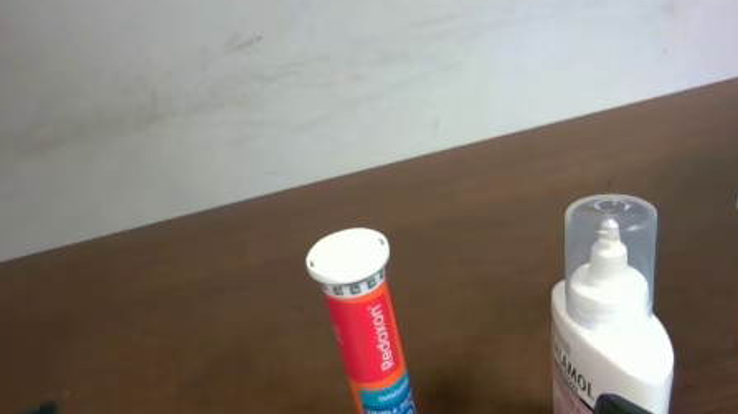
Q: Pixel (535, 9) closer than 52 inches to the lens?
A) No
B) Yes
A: B) Yes
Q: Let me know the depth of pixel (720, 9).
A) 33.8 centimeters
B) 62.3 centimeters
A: B) 62.3 centimeters
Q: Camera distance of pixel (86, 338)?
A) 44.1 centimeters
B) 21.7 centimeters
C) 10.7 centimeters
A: A) 44.1 centimeters
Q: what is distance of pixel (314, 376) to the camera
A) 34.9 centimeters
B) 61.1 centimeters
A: A) 34.9 centimeters
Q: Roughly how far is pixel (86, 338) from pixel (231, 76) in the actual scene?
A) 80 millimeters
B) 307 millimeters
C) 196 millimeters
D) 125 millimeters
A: B) 307 millimeters
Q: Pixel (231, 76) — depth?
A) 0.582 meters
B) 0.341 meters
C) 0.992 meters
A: A) 0.582 meters
